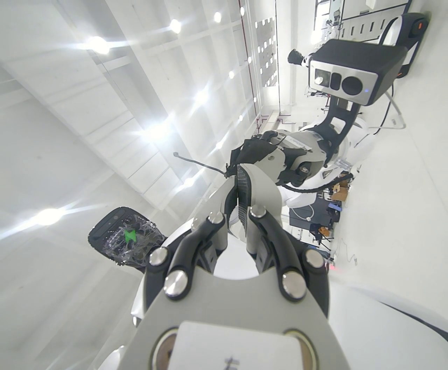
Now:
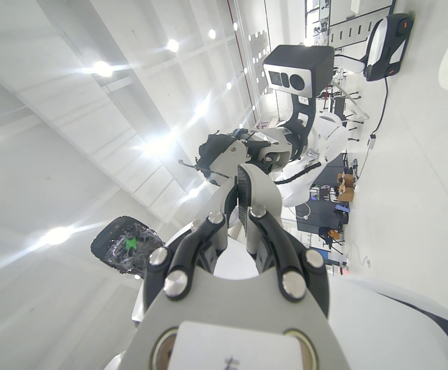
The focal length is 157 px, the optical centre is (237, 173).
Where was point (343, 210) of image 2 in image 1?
[336, 209]
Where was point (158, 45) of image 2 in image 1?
[159, 24]
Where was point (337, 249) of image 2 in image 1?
[325, 246]
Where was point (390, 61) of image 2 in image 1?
[403, 63]
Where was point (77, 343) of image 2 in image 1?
[66, 323]
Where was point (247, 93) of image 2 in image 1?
[250, 84]
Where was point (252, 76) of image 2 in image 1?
[255, 66]
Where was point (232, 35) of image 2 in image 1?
[238, 20]
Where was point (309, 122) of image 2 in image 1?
[345, 129]
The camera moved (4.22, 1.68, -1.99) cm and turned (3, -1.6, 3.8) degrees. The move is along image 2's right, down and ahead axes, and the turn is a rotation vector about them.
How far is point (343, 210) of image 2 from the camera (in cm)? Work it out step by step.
Same point in image 1: (336, 209)
Lens distortion: small
Corrected for the turn = (336, 209) rotated by (-3, 1.6, -3.8) degrees = (346, 211)
Disparity in x = 346 - 343 = 3 px, too small to triangulate
Estimated depth: about 407.6 cm
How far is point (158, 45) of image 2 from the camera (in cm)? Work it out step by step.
Same point in image 1: (159, 24)
Lens distortion: small
Corrected for the turn = (159, 24) rotated by (-3, 1.6, -3.8) degrees = (159, 46)
Disparity in x = 159 - 158 = 1 px, too small to triangulate
Estimated depth: about 350.2 cm
